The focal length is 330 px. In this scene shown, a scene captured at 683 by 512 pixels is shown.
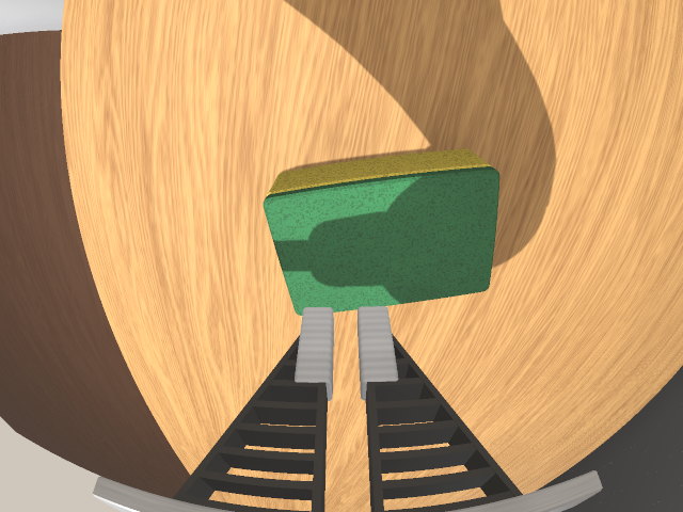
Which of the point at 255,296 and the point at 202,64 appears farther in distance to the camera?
the point at 255,296

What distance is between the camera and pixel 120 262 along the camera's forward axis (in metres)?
0.181

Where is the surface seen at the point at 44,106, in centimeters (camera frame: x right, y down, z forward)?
(-93.1, -46.9, 63.7)

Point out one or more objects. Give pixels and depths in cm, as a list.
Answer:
- sponge (385, 229): 12.9 cm

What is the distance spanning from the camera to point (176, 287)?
7.51 inches

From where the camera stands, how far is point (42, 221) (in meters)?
0.853

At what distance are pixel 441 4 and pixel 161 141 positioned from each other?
0.148 meters

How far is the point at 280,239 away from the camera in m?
0.132

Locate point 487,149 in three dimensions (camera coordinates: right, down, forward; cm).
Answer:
(7.2, -5.3, 14.5)

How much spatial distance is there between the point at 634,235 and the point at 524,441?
0.311m

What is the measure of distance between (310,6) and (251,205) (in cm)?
10.1

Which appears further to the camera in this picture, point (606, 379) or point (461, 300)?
point (606, 379)

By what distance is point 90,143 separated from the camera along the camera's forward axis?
0.137 meters

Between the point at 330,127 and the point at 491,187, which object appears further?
the point at 330,127

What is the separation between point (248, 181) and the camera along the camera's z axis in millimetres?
154

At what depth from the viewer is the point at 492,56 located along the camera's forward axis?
119mm

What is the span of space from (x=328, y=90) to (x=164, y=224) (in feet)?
0.378

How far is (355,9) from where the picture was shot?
0.111m
